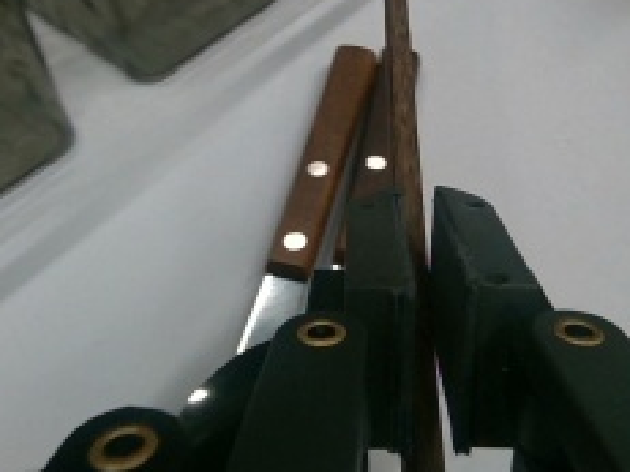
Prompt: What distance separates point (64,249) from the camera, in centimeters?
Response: About 18.5 cm.

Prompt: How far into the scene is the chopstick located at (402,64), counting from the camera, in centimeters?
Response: Approximately 11.7 cm.

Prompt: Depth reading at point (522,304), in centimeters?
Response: It's 7.4 cm away.

